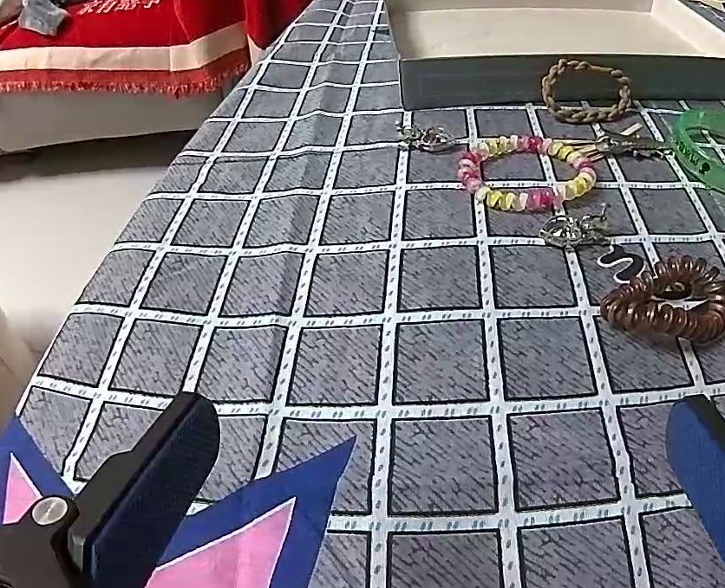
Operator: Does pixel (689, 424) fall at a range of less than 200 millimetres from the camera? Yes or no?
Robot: yes
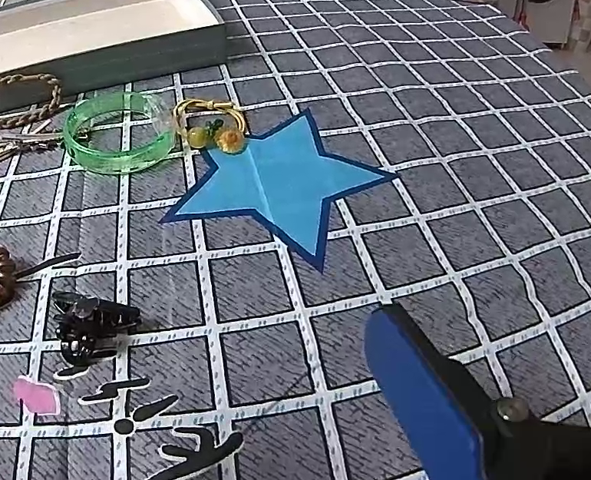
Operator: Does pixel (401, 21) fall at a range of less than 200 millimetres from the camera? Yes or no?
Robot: no
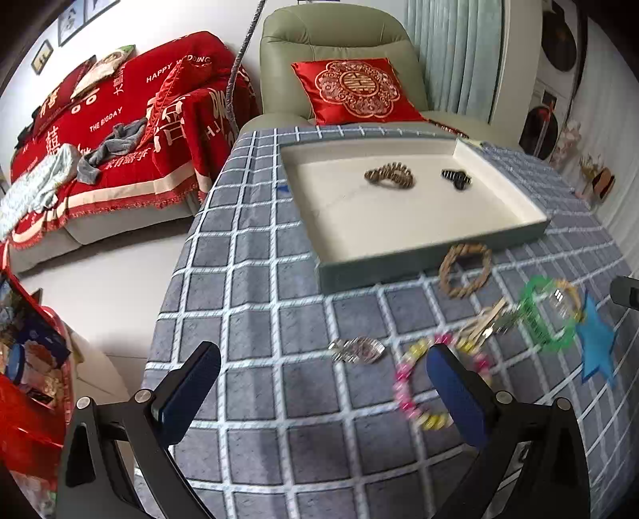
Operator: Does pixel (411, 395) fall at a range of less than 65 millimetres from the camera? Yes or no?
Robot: no
